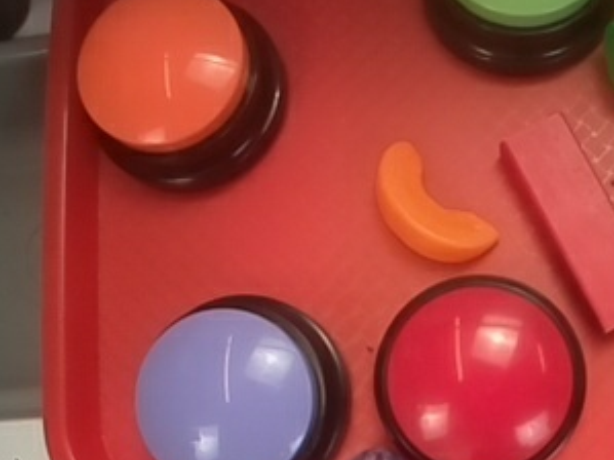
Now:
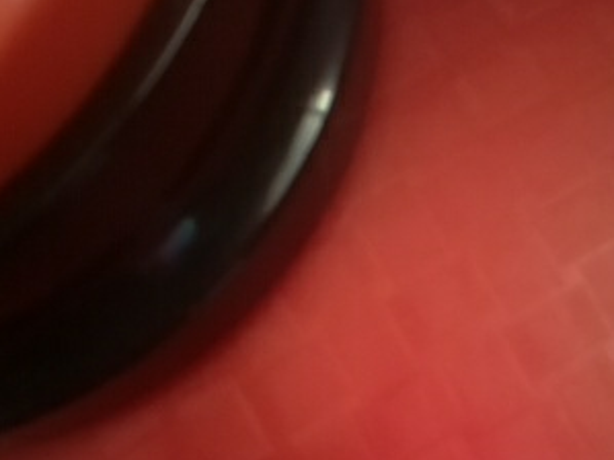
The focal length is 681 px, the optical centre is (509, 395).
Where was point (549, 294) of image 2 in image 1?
[337, 114]
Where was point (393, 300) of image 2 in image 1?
[305, 125]
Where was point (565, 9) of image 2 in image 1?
[324, 51]
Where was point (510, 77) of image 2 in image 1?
[316, 70]
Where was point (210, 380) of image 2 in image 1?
[271, 153]
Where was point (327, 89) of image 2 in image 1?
[278, 84]
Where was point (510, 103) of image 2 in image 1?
[318, 76]
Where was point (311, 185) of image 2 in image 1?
[280, 107]
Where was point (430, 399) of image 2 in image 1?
[318, 143]
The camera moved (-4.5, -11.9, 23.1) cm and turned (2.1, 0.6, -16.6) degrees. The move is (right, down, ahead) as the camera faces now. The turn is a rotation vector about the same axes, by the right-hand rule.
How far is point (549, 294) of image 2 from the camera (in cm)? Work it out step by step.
Same point in image 1: (337, 114)
Lens distortion: small
With the camera's turn undone = (337, 114) rotated by (-2.1, -0.6, 16.6) degrees = (415, 104)
Shift in y = 104 - 294 = -190 px
Pixels from centre = 104 - 395 = -291 px
Depth = (focal length * move down - pixels from centre * move ahead) / shift = (681 * (-11.9) - (-291) * 23.1) / (-190) = (-8103.9 - (-6722.1)) / (-190) = -1381.8 / (-190) = 7.3 cm
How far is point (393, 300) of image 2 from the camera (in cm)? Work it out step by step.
Same point in image 1: (305, 125)
Lens distortion: small
With the camera's turn undone = (305, 125) rotated by (-2.1, -0.6, 16.6) degrees = (382, 105)
Shift in y = 105 - 300 = -195 px
Pixels from centre = 105 - 395 = -290 px
Depth = (focal length * move down - pixels from centre * move ahead) / shift = (681 * (-11.9) - (-290) * 23.1) / (-195) = (-8103.9 - (-6699)) / (-195) = -1404.9 / (-195) = 7.2 cm
